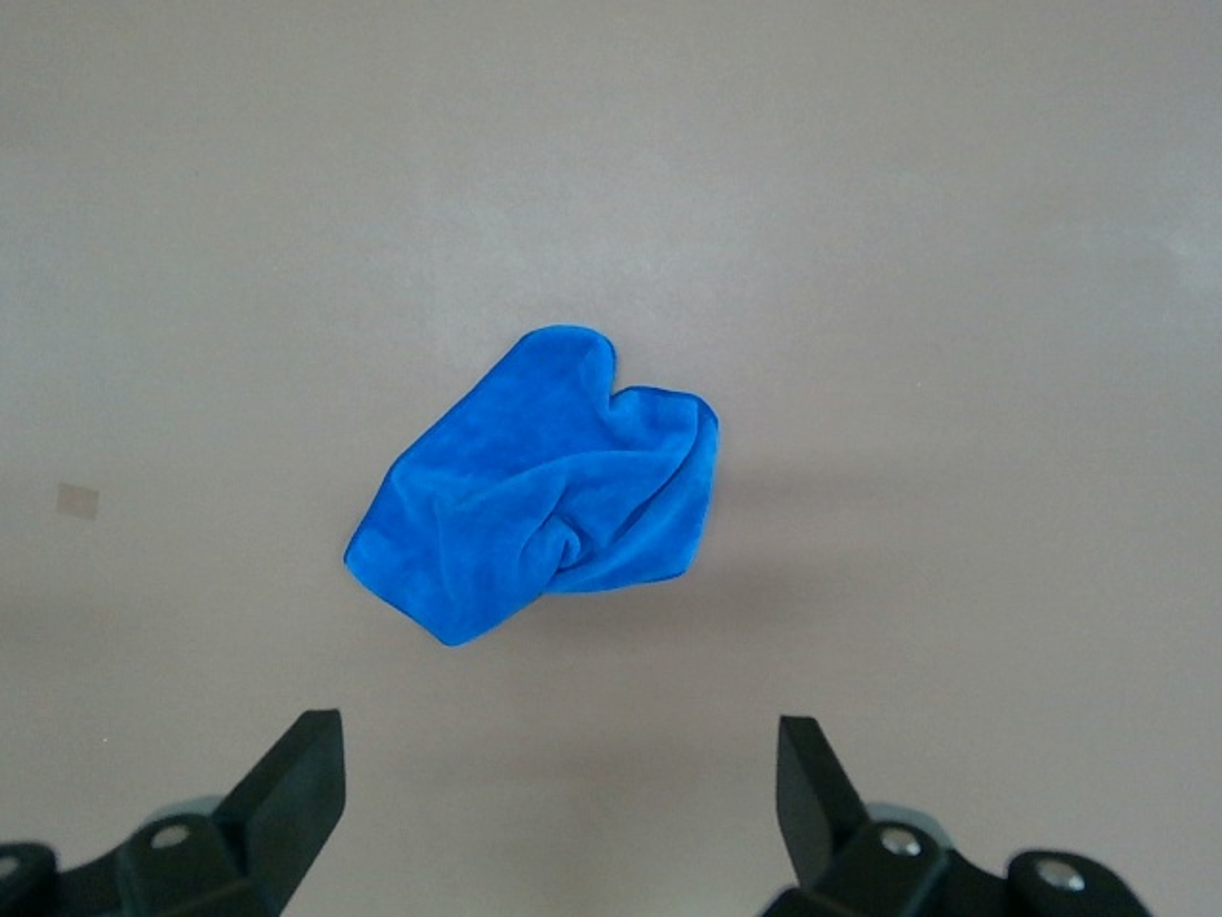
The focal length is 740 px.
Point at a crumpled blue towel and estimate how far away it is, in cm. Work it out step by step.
Pixel: (545, 488)
Opposite edges: (427, 630), (666, 390)
Size in the image = sqrt((666 - 427)^2 + (630 - 390)^2) = 339 px
Real size: about 25.8 cm
Depth = focal length * real size / size in the image = 740 * 25.8 / 339 = 56.3 cm
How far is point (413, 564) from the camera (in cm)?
56.2
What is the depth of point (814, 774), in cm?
12.4
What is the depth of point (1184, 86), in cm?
52.4
